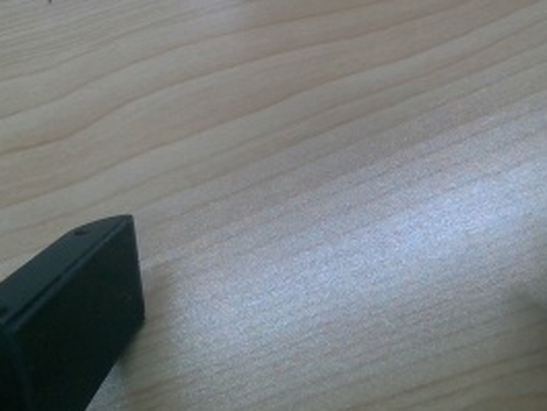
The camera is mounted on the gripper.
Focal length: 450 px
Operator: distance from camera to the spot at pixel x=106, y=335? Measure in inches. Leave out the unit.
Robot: 3.1
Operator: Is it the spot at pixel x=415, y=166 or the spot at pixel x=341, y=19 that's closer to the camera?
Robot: spot at pixel x=415, y=166
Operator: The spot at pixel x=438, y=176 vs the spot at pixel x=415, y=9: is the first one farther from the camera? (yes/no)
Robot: No.
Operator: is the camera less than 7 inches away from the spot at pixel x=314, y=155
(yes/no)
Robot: Yes.
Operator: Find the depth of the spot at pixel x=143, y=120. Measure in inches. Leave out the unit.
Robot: 5.0
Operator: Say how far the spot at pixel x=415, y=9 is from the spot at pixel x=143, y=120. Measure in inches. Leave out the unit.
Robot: 3.6
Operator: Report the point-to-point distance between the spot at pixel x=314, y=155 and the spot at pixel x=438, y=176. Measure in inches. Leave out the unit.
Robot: 1.3
